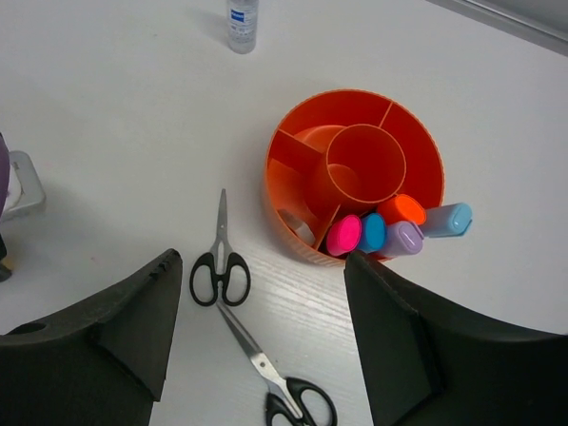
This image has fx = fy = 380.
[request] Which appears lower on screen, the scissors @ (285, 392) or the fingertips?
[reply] The scissors @ (285, 392) is lower in the image.
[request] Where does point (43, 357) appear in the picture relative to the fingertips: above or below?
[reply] In the picture, point (43, 357) is below the fingertips.
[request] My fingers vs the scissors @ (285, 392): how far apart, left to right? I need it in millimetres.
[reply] Roughly 18 mm right.
